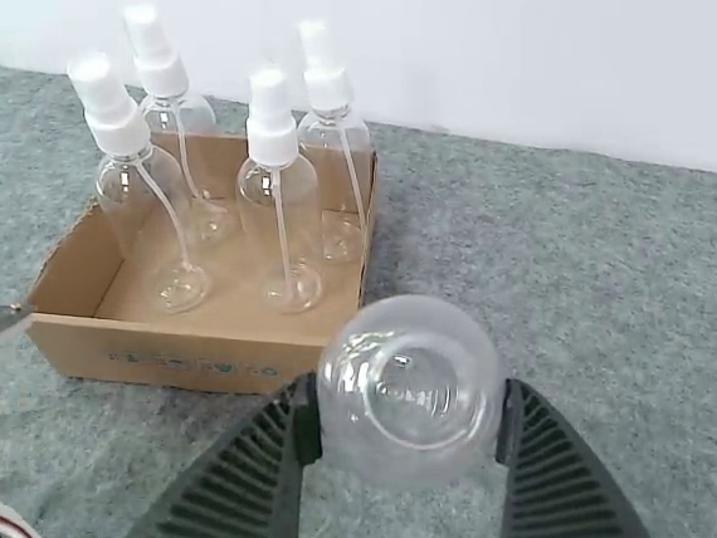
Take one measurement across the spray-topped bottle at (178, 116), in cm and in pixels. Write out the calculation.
Physical size ≈ 14.6 cm
Edges: (127, 9), (233, 228)
Apparent size = √((233 − 127)² + (228 − 9)²) = 243 px
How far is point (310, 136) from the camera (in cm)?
30.9
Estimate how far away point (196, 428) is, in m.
0.287
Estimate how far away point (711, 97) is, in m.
0.417
